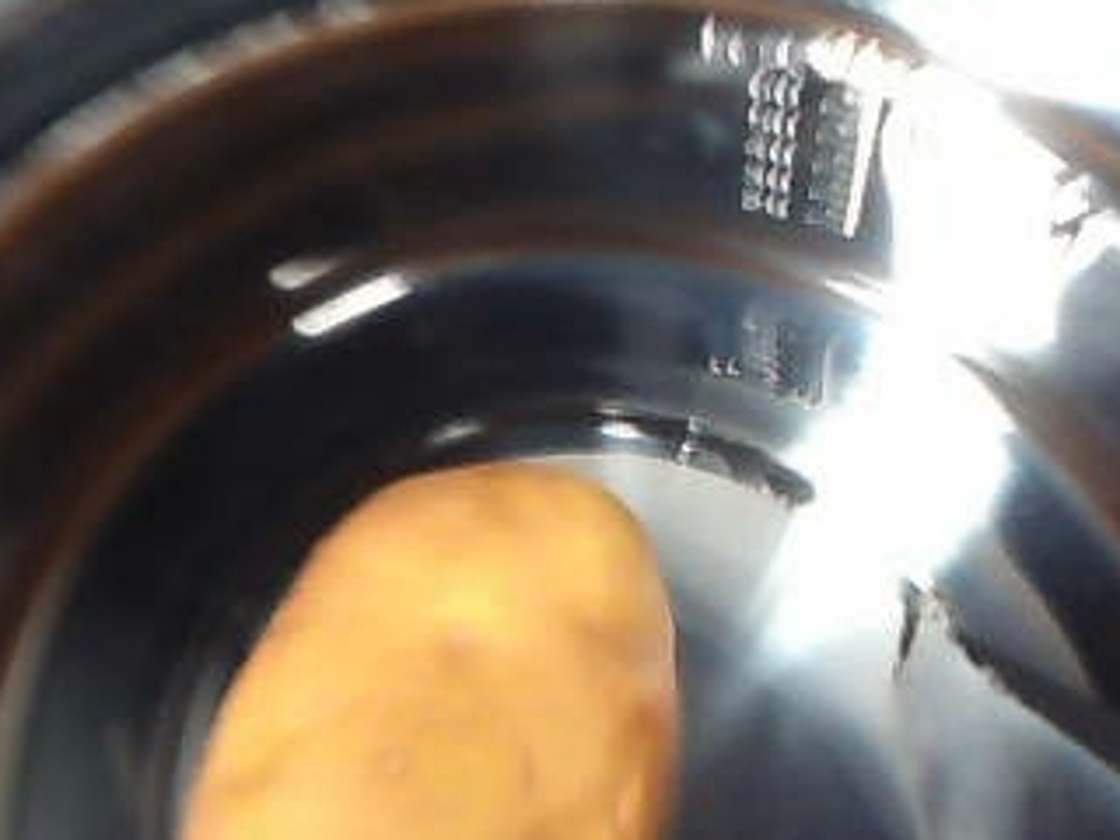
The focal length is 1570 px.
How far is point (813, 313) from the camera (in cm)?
24.7
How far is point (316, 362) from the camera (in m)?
0.28
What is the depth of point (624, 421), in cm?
28.2
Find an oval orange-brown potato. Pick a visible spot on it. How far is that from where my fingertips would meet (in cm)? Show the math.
Where the fingertips would meet: at (348, 653), depth: about 13.4 cm
Oval orange-brown potato: at (435, 782), depth: about 19.4 cm
Ahead = object depth - fingertip depth = 19.4 - 13.4 = 6.0 cm
Right of the fingertips: about 1.1 cm
Down from the fingertips: about 2.7 cm
Total distance = sqrt(ahead^2 + right^2 + down^2) = sqrt(6.0^2 + 1.1^2 + 2.7^2) = 6.7 cm
